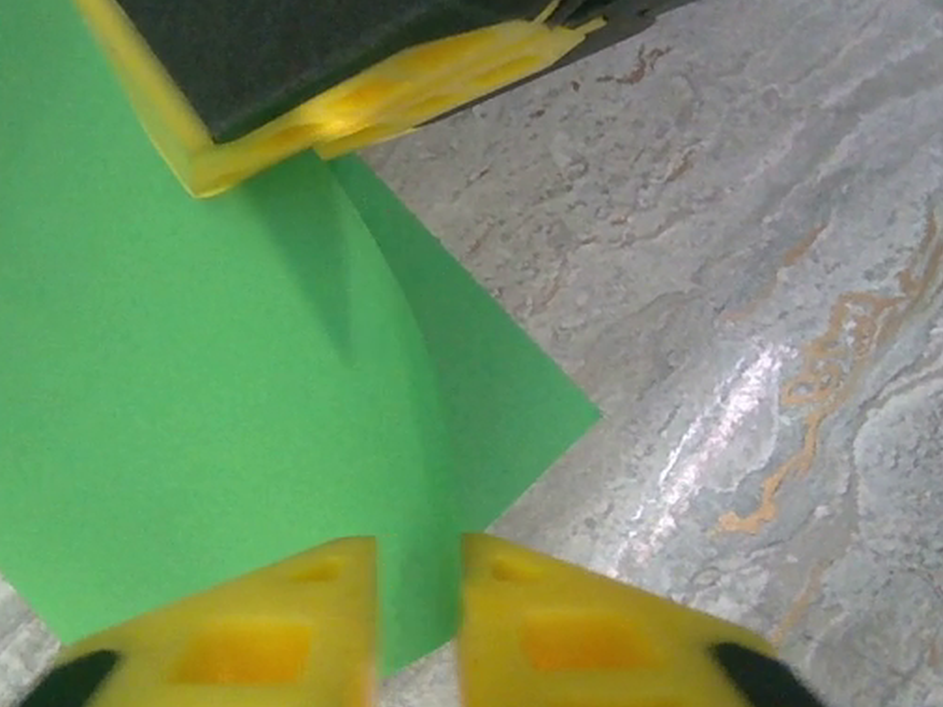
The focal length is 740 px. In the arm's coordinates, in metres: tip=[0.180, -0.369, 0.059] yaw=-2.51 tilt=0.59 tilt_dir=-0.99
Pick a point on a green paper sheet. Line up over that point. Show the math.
Green paper sheet: at (155, 390)
Where the gripper would land: (401, 521)
Error right in the image ≈ -0.044 m
Error up in the image ≈ 0.024 m
Image right, in the arm's axes = (cos(yaw), sin(yaw)) = (cos(-2.51), sin(-2.51)) = (-0.807, -0.590)
Image up, in the arm's axes = (-sin(yaw), cos(yaw)) = (0.590, -0.807)
Move = error right * image right + error up * image up = -0.044 * (-0.807, -0.590) + 0.024 * (0.590, -0.807) = (0.050, 0.007) m
New position = tip + move = (0.180, -0.369) + (0.050, 0.007) = (0.230, -0.362) m
Length of the move = sqrt(0.050^2 + 0.007^2) = 0.050 m
Already lined up (within 0.02 m)? 0.050 >= 0.02, so no
